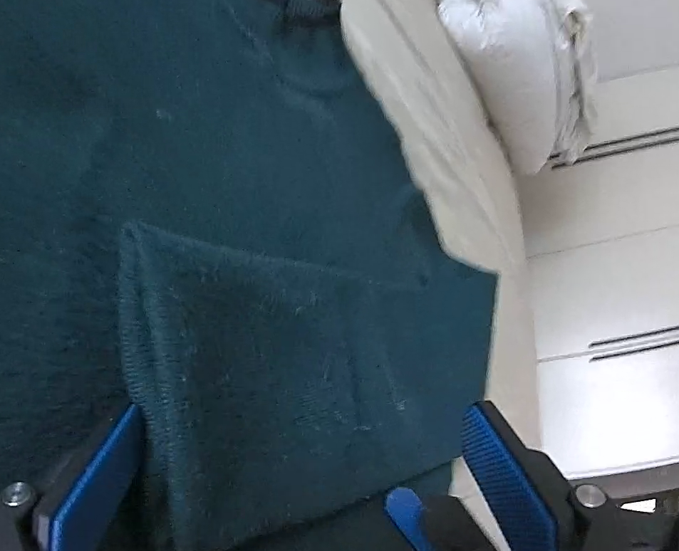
Q1. 110 in — is the point at <643, 184> closer than that to the camera?
A1. yes

Q2. 28 in — is the point at <390, 88> closer than that to the camera?
A2. yes

Q3. 3 in — is the point at <63, 357> closer than that to the camera?
A3. no

Q4. 4 in — is the point at <296, 291> closer than that to the camera?
A4. no

Q5. 8 in — is the point at <272, 533> closer than that to the camera?
A5. yes

Q6. 6 in — is the point at <598, 497> closer than that to the camera?
A6. yes

